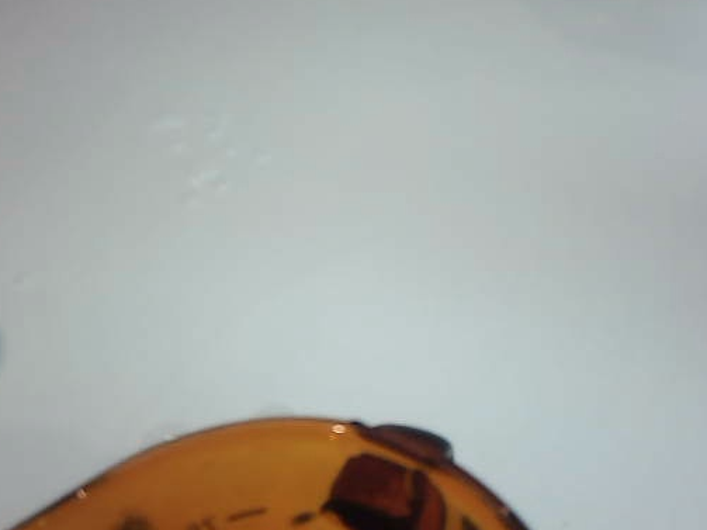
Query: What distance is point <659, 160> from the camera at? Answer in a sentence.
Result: The range from the camera to point <659, 160> is 20.3 centimetres.
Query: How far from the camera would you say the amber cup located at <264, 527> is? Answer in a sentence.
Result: From the lens, the amber cup located at <264, 527> is about 7.6 centimetres away.
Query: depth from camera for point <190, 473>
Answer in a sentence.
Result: Point <190, 473> is at a depth of 7.5 centimetres.
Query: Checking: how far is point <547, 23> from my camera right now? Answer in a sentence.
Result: The camera is separated from point <547, 23> by 27.9 centimetres.
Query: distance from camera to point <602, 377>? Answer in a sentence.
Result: Point <602, 377> is at a depth of 14.8 centimetres.
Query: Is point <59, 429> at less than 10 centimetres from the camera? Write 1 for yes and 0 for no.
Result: 0
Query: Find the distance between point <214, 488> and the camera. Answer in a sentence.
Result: The range from the camera to point <214, 488> is 7.5 centimetres.
